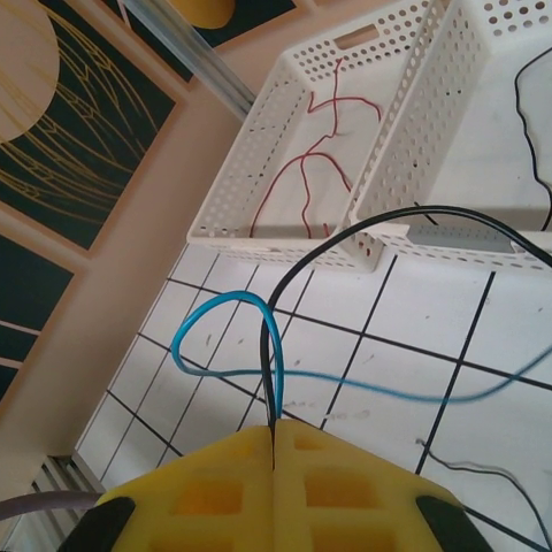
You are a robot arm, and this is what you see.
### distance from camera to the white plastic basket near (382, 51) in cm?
58.9 cm

